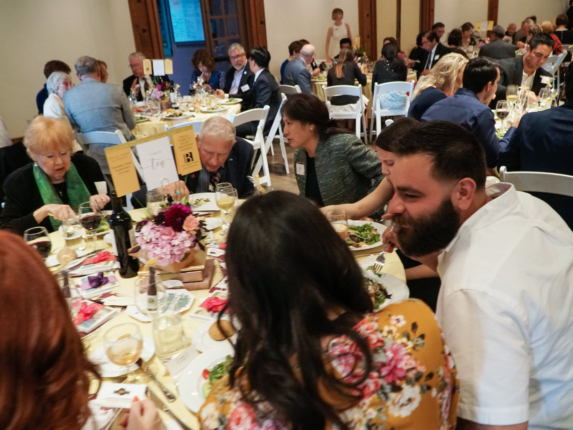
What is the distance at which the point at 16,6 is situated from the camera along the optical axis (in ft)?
21.7

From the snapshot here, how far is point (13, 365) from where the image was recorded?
81cm

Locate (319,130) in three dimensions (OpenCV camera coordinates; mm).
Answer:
(194, -491, 2758)

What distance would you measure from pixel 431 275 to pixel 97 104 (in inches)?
142

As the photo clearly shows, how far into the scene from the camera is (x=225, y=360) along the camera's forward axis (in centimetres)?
125

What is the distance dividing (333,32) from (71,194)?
8.21 meters

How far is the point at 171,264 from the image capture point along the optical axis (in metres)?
1.73

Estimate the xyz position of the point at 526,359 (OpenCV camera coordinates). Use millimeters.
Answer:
(509, 305, 993)

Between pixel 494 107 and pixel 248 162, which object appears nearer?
pixel 248 162

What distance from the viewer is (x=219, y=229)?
7.38 ft

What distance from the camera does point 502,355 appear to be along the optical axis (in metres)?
0.98

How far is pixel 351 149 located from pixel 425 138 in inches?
53.3

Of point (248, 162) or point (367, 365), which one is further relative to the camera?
point (248, 162)

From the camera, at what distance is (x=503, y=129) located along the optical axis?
3.86 m

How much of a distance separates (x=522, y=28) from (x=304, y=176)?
9.86 m

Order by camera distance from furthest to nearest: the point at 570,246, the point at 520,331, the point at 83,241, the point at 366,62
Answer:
the point at 366,62 → the point at 83,241 → the point at 570,246 → the point at 520,331

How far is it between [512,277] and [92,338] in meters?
1.22

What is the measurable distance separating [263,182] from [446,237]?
3.83 meters

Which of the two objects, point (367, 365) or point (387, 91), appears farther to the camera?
point (387, 91)

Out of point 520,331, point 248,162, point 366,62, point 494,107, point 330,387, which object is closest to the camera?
point 330,387

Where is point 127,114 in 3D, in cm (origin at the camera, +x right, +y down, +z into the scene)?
(-156, -99, 470)

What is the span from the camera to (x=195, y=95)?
5.84m

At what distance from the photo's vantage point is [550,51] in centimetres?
483
